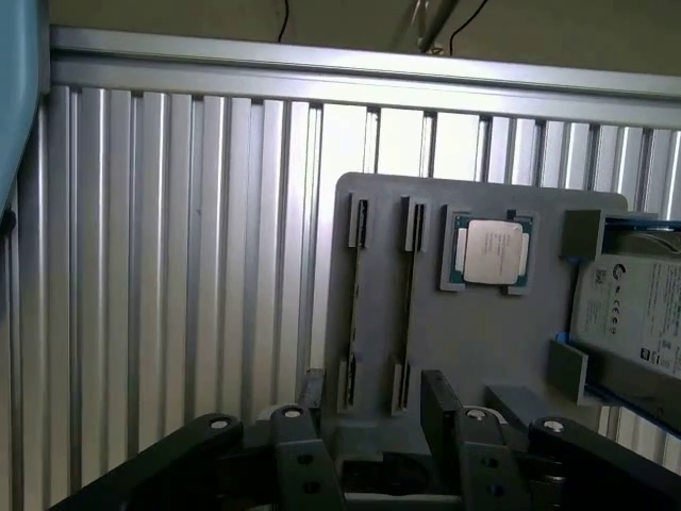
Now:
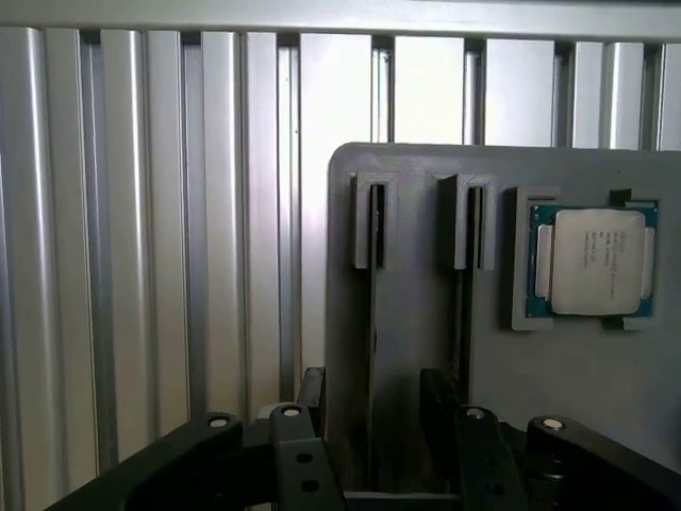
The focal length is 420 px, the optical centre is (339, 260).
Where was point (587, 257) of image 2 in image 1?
[486, 248]
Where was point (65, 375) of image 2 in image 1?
[169, 304]
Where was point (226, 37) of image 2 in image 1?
[278, 104]
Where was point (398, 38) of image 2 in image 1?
[383, 109]
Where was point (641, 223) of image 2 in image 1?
[520, 230]
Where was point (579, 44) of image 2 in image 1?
[495, 118]
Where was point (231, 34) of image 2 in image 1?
[281, 102]
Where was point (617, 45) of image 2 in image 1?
[518, 120]
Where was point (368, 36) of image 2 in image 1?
[365, 107]
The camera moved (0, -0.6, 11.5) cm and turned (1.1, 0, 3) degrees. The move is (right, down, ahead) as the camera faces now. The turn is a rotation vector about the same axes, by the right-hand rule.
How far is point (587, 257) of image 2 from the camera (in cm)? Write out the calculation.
Same point in image 1: (486, 248)
Lens distortion: small
Without the rotation = (486, 248) rotated by (-1.1, 0, -3) degrees = (485, 248)
Disparity in x = 485 - 587 = -102 px
Pixels from centre = 485 - 339 = 146 px
Depth = (focal length * move right - pixels from centre * move ahead) / disparity = (420 * 0 - 146 * 11.5) / (-102) = (0 - 1679) / (-102) = -1679 / (-102) = 16.5 cm
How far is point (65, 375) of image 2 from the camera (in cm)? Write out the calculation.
Same point in image 1: (169, 304)
Lens distortion: small
Without the rotation = (169, 304) rotated by (-1.1, 0, -3) degrees = (171, 321)
Disparity in x = 171 - 65 = 106 px
Pixels from centre = 171 - 339 = -168 px
Depth = (focal length * move right - pixels from centre * move ahead) / disparity = (420 * 0 - (-168) * 11.5) / 106 = (0 - (-1932)) / 106 = 1932 / 106 = 18.2 cm
